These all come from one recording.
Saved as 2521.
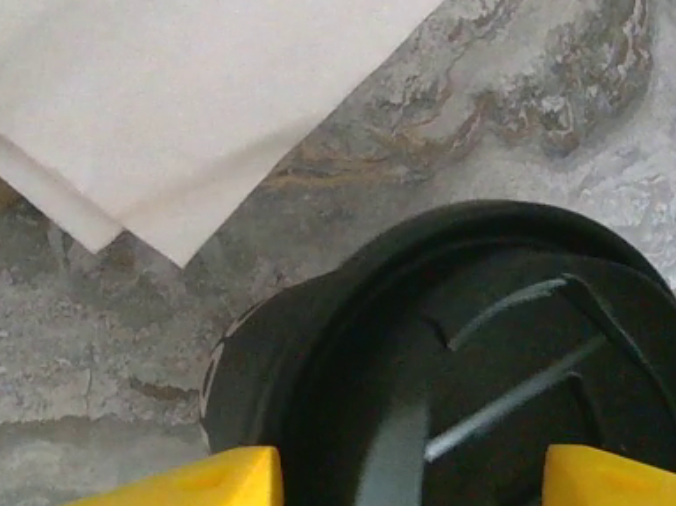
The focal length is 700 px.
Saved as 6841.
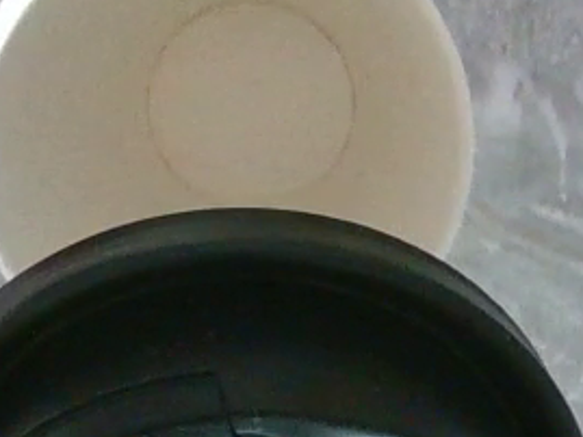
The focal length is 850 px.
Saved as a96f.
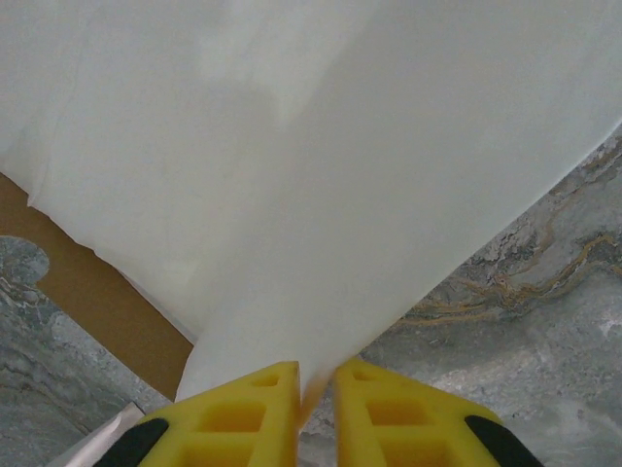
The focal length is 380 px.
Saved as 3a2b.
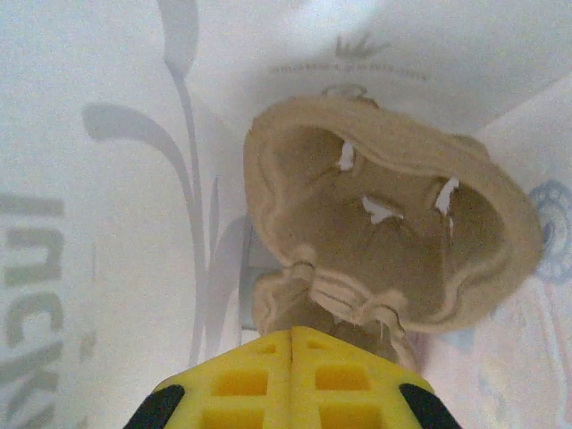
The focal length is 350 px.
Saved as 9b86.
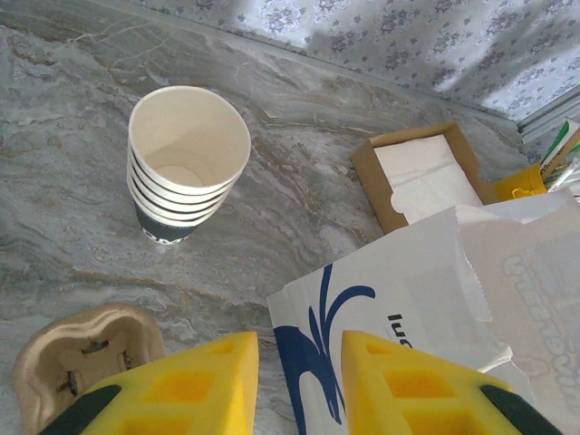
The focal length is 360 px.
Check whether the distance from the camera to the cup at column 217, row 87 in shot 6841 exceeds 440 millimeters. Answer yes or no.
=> No
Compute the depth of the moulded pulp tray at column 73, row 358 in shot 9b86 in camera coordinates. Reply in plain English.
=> Relative to the camera, the moulded pulp tray at column 73, row 358 in shot 9b86 sits at a depth of 307 millimeters.
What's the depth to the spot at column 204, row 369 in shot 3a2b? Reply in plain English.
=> The distance between the lens and the spot at column 204, row 369 in shot 3a2b is 69 millimeters.
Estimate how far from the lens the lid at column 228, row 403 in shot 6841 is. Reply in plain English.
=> The camera is separated from the lid at column 228, row 403 in shot 6841 by 80 millimeters.
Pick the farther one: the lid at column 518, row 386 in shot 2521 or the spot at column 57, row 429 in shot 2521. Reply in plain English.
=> Of the lid at column 518, row 386 in shot 2521 and the spot at column 57, row 429 in shot 2521, the one farther from the camera is the spot at column 57, row 429 in shot 2521.
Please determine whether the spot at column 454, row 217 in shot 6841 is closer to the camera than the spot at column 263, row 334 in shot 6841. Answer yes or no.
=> No
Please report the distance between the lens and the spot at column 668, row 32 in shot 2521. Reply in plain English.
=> The picture puts the spot at column 668, row 32 in shot 2521 at a depth of 294 millimeters.
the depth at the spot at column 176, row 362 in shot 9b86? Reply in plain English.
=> The spot at column 176, row 362 in shot 9b86 has a depth from the camera of 72 millimeters.
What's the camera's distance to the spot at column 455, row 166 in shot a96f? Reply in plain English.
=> The spot at column 455, row 166 in shot a96f lies at roughly 143 millimeters from the camera.
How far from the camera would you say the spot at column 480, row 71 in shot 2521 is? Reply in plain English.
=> The camera is separated from the spot at column 480, row 71 in shot 2521 by 253 millimeters.
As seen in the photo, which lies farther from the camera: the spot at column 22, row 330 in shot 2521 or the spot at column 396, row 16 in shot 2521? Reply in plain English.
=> Seen from the camera, of the spot at column 22, row 330 in shot 2521 and the spot at column 396, row 16 in shot 2521 the further one is the spot at column 22, row 330 in shot 2521.
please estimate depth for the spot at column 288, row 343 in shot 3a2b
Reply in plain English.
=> The distance from the camera to the spot at column 288, row 343 in shot 3a2b is 81 millimeters.
